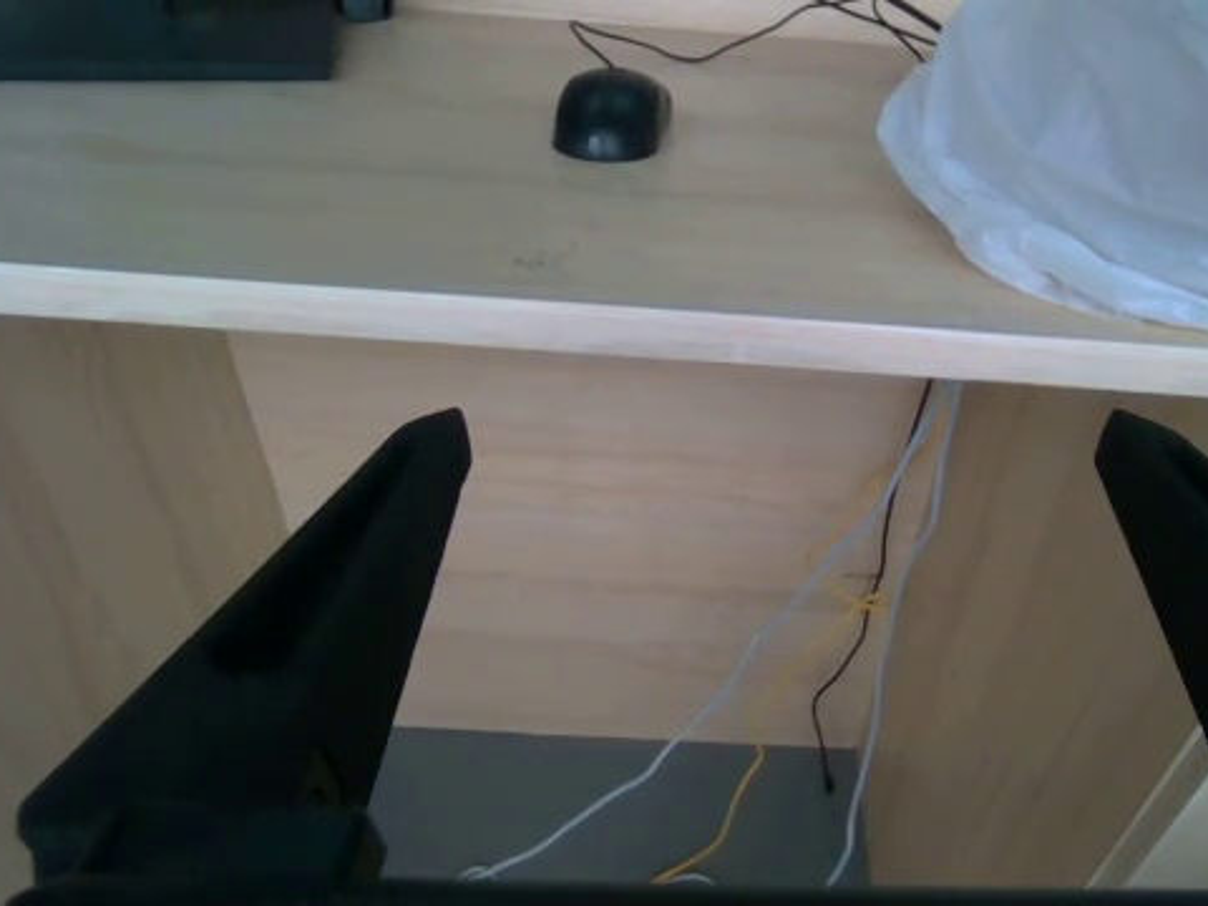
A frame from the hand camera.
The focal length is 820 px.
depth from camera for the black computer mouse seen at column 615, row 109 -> roughly 37.5 centimetres
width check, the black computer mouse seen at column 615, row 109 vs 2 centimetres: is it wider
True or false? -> true
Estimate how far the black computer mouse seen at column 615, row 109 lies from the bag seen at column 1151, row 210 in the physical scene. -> roughly 23.6 centimetres
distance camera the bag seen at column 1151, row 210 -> roughly 25.1 centimetres
